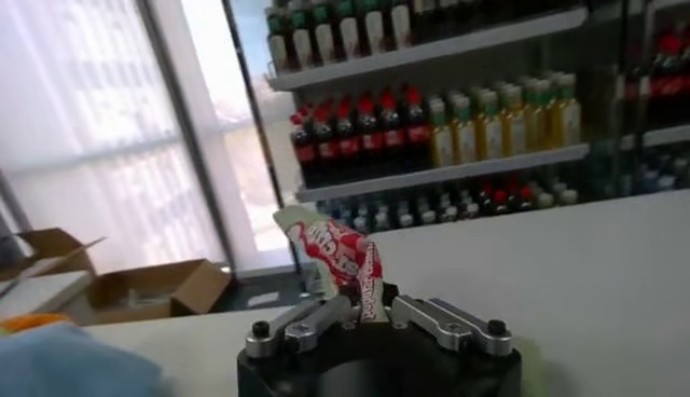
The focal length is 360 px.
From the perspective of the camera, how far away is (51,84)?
6.017 ft

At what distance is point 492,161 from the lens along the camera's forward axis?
1059 mm

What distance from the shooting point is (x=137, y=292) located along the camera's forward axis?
2093mm

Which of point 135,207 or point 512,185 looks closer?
point 512,185

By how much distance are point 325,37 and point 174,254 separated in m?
1.68

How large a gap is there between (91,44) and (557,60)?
81.89 inches

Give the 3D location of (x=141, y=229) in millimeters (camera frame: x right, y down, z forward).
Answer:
(-1209, 148, 2103)

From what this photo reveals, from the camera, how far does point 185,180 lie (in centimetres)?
195.6

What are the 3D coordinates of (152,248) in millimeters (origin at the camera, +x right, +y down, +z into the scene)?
(-1167, 268, 2145)

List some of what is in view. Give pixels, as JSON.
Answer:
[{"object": "shirt", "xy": [76, 364]}]

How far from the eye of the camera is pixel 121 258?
218.6 centimetres

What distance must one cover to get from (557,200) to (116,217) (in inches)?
88.28

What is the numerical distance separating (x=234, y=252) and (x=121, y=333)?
1626mm

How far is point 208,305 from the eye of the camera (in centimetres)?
183.5

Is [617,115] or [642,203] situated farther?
[617,115]

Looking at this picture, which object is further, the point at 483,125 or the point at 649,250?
the point at 483,125

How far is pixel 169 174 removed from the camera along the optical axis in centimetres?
195.3

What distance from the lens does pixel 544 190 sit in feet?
3.86
